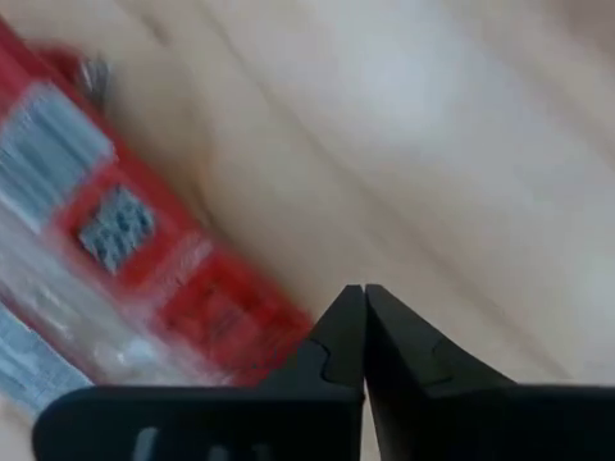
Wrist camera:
[request] what depth is the surface at <514, 201> at
Measure in cm. Number only.
[reply] 13.6
[request] Let me know the depth of the surface at <354, 264>. Measure in cm. Number only.
[reply] 15.1
[request] From this vantage point, how far off is the surface at <491, 297> in cm? Number only.
[reply] 14.1
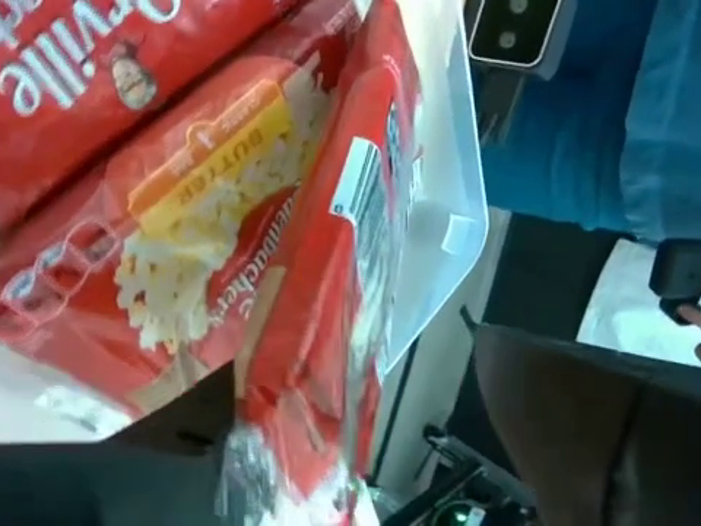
[request] what depth is the surface at <221, 447> at
Measure in cm. Number only.
[reply] 6.7
[request] Let me know the depth of the surface at <500, 76>. Measure in cm. Number only.
[reply] 28.5
[request] From this vantage point, how far off is the surface at <516, 351> in cm? Number only.
[reply] 9.0
